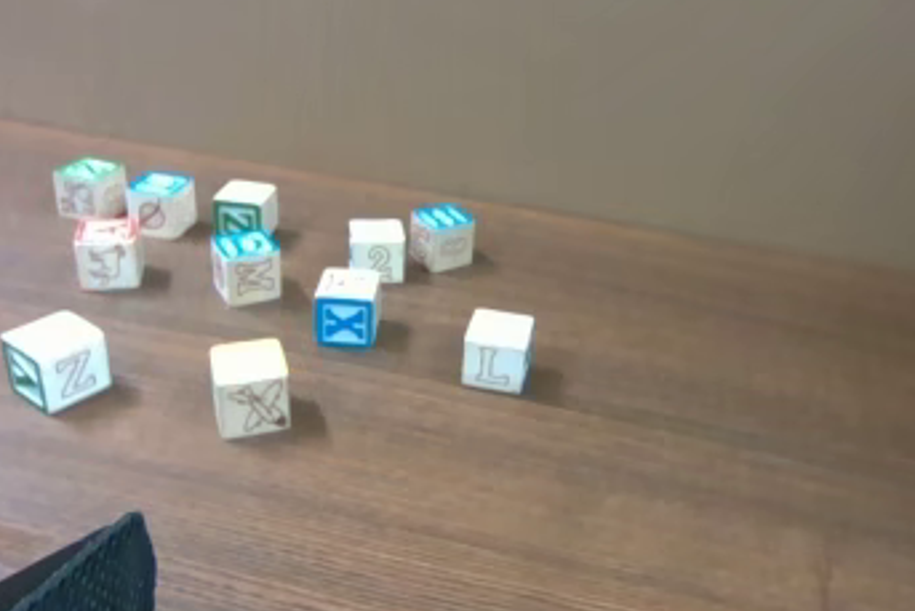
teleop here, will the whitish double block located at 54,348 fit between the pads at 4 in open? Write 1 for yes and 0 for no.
1
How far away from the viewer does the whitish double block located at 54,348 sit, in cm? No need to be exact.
37 cm
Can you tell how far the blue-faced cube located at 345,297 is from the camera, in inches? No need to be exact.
17 in
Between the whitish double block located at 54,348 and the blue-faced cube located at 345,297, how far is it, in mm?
130 mm
